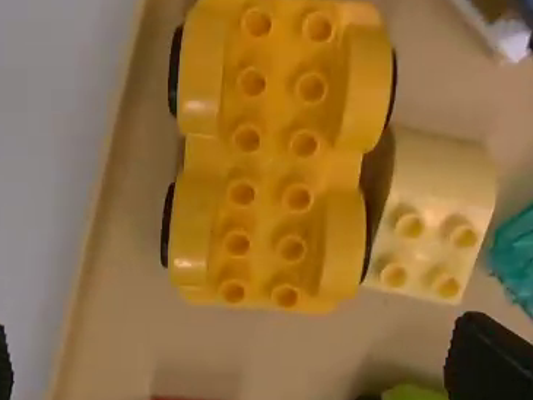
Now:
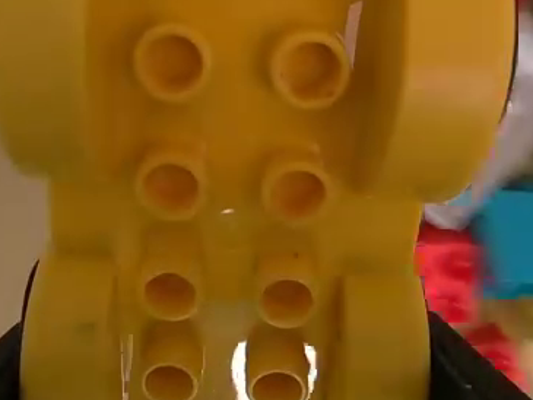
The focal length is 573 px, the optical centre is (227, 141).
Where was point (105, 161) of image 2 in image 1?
moved
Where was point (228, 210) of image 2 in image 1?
moved
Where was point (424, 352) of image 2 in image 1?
moved
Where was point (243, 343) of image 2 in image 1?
moved
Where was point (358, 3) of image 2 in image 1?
moved
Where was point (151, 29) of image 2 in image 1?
moved
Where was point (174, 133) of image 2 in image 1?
moved
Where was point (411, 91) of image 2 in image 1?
moved
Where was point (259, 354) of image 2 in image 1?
moved
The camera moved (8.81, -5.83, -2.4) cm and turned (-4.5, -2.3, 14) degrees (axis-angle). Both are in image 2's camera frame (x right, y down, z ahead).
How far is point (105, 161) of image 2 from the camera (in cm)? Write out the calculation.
In image 1: it moved, so can't triangulate
Depth by eye ≈ 7.2 cm
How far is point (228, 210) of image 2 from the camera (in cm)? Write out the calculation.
In image 1: it moved, so can't triangulate
Depth by eye ≈ 7.9 cm
